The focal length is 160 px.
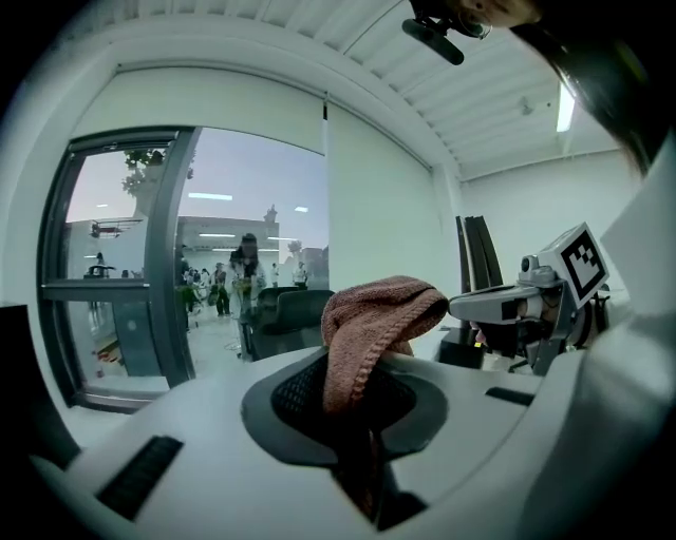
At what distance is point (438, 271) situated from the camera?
72.86 inches

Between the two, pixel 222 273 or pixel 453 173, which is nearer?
pixel 222 273

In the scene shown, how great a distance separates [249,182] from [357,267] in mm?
839

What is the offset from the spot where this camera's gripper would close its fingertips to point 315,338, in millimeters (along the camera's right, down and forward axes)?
(-119, 278, 614)

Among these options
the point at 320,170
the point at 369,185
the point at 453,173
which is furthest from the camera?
the point at 453,173

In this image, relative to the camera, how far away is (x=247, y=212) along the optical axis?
76.3 cm

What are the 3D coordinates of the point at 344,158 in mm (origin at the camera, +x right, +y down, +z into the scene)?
(48, -837, 1067)

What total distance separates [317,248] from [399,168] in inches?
53.20

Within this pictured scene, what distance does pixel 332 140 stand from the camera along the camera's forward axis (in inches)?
39.73

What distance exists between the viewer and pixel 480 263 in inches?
68.48

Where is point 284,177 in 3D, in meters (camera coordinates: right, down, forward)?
(-0.321, -0.546, 0.850)

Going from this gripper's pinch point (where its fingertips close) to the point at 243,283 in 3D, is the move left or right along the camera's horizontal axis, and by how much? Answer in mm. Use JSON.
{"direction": "left", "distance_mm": 507}

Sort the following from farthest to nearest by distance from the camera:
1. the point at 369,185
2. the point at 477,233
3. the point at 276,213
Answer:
the point at 477,233 → the point at 369,185 → the point at 276,213

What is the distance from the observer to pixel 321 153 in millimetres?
964

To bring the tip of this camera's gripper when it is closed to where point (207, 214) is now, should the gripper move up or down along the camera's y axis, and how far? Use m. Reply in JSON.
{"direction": "up", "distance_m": 0.331}

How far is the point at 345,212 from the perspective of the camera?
1.043m

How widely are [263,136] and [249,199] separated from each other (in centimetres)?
42.3

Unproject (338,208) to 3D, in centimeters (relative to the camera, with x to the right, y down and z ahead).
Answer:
(0.0, -40.1, 101.2)

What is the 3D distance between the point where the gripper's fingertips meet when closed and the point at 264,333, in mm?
645

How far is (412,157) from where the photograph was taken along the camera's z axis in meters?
1.721

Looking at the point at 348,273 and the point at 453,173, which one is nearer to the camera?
the point at 348,273

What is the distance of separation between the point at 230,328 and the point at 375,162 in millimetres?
1654

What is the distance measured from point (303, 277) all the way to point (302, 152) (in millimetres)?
819

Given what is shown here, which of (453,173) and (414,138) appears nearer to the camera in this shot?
(414,138)

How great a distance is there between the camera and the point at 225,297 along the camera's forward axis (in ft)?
2.365

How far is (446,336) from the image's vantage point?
1331 mm

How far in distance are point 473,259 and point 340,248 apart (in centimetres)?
199.9
